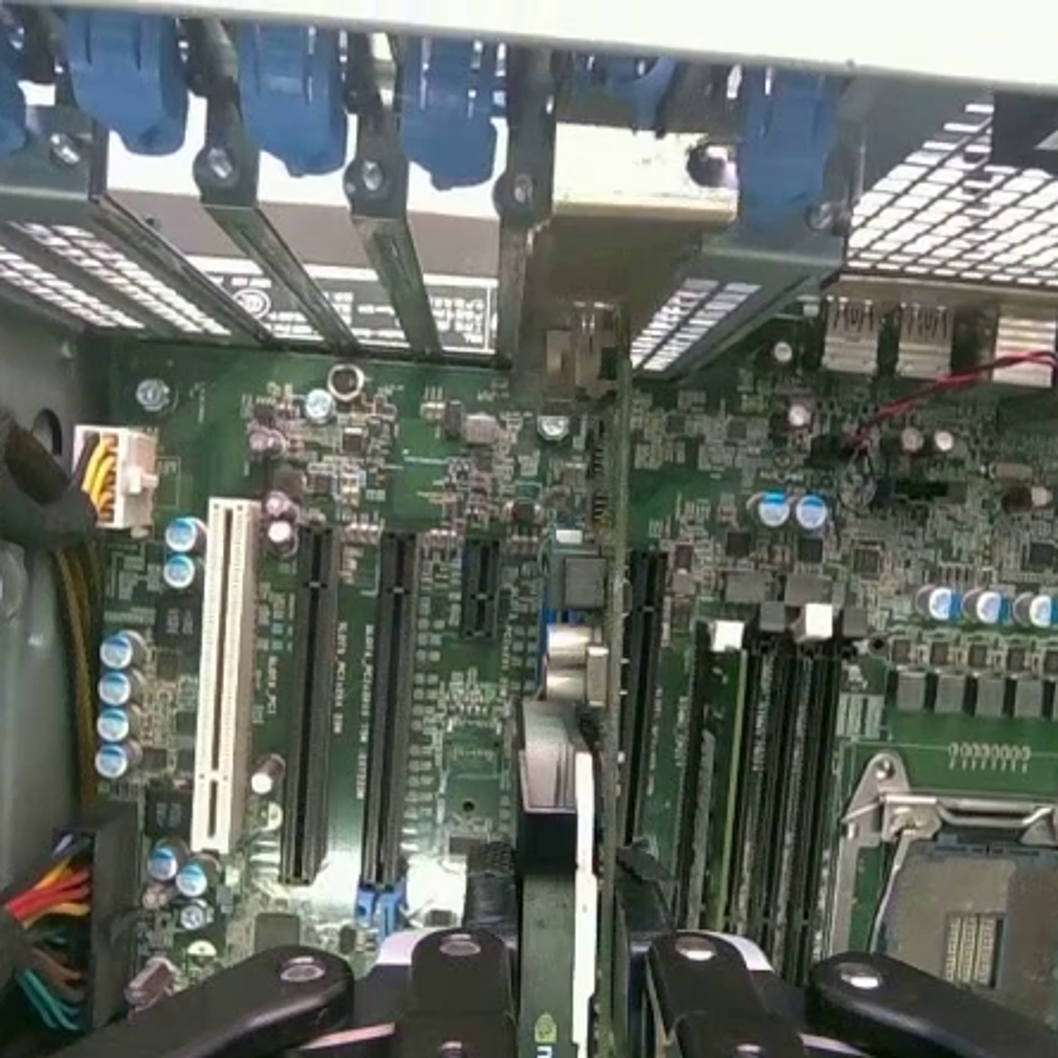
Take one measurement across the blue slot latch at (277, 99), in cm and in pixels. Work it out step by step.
True size: about 1.2 cm
Opposite edges: (242, 102), (342, 96)
Size in pixels = sqrt((342 - 242)^2 + (102 - 96)^2) = 100 px
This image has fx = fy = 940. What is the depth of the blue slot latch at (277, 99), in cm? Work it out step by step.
Distance = focal length * true size / size in pixels = 940 * 1.2 / 100 = 11.3 cm
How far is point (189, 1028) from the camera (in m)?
0.086
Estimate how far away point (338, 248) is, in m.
0.147
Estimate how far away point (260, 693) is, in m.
0.236
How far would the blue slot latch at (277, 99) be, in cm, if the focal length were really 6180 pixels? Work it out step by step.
Distance = focal length * true size / size in pixels = 6180 * 1.2 / 100 = 74.2 cm
